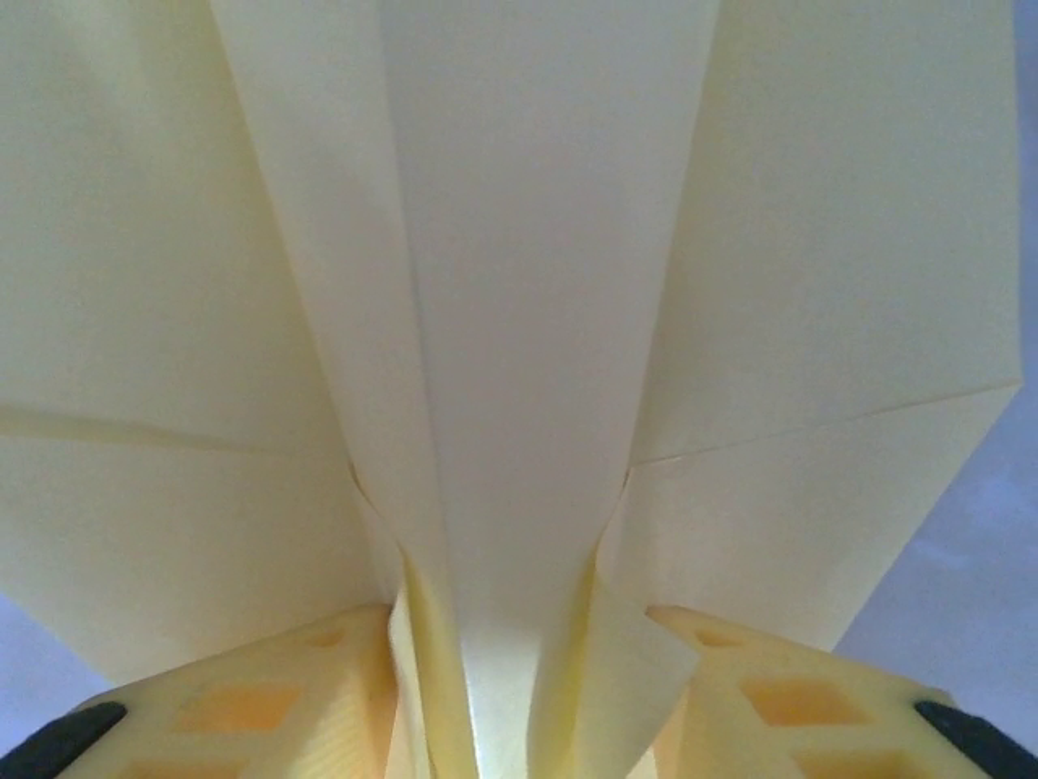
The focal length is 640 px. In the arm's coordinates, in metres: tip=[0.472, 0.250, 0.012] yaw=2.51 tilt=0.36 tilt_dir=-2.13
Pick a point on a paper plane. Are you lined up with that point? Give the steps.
Paper plane: at (536, 325)
Going straight down, the gripper lands at: (523, 637)
Error right in the image ≈ 0.002 m
Error up in the image ≈ 0.045 m
Image right, in the arm's axes = (cos(yaw), sin(yaw)) = (cos(2.51), sin(2.51)) = (-0.807, 0.590)
Image up, in the arm's axes = (-sin(yaw), cos(yaw)) = (-0.590, -0.807)
Move = error right * image right + error up * image up = 0.002 * (-0.807, 0.590) + 0.045 * (-0.590, -0.807) = (-0.028, -0.035) m
Goal = tip + move = (0.472, 0.250) + (-0.028, -0.035) = (0.444, 0.215) m
Distance to move = sqrt((-0.028)^2 + (-0.035)^2) = 0.045 m
Lined up (within 0.02 m)? 0.045 >= 0.02, so no
